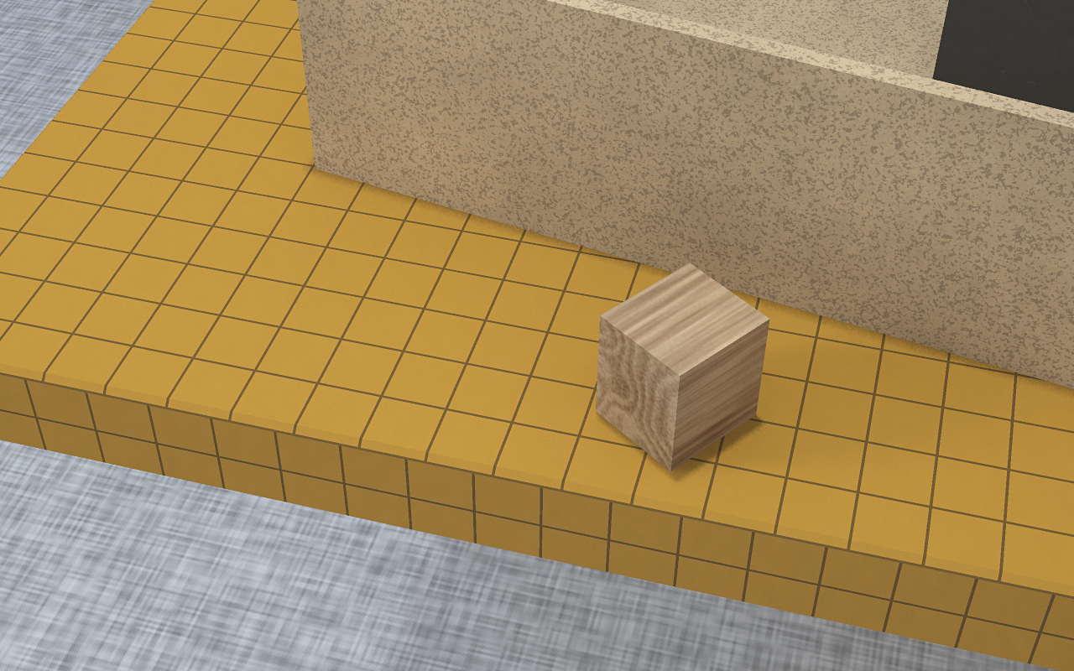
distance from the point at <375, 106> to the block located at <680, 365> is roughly 0.132 meters
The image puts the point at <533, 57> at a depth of 0.409 meters.
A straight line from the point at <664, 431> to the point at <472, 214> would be 0.108 meters long.
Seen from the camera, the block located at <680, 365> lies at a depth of 0.363 meters.
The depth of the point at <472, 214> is 0.454 meters.
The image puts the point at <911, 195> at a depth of 0.387 meters.
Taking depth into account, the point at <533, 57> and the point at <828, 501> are 0.135 meters apart.
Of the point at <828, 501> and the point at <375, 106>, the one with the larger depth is the point at <375, 106>.
